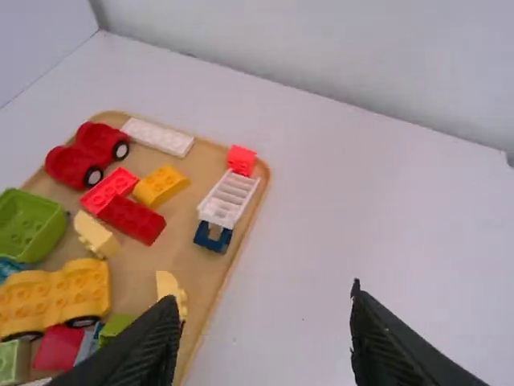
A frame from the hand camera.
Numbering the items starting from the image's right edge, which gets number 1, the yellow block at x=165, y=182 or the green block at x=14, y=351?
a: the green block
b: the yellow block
b: the yellow block
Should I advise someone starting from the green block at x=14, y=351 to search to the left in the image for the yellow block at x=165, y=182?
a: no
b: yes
a: no
